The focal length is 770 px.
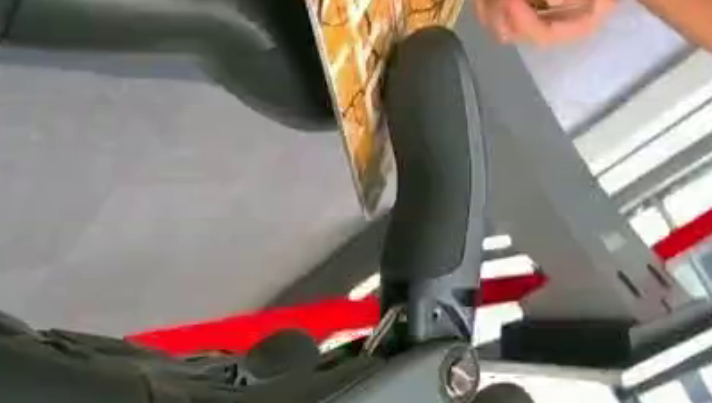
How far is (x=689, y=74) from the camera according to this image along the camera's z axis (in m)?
3.323

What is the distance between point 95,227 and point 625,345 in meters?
1.841

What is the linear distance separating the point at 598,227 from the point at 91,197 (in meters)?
1.559

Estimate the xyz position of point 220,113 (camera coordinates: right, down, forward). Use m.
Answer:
(-0.375, -0.247, 2.138)

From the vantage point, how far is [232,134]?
2.277m

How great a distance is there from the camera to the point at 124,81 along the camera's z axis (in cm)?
182.0

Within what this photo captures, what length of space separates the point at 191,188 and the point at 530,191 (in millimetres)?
1470

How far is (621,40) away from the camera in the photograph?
2.885 meters

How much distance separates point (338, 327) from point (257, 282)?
265.4cm

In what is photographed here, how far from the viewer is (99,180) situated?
2200 millimetres

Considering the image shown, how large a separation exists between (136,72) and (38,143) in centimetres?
33.0

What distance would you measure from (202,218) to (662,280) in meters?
1.804

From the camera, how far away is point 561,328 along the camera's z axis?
3.840 feet

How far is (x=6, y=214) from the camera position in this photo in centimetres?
215.8

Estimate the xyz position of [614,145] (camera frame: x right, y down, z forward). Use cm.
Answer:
(122.4, -26.9, 362.4)

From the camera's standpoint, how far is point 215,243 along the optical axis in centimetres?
299.9

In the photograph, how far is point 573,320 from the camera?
1185 mm

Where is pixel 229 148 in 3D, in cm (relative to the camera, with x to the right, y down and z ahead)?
(-38.3, -16.2, 234.7)
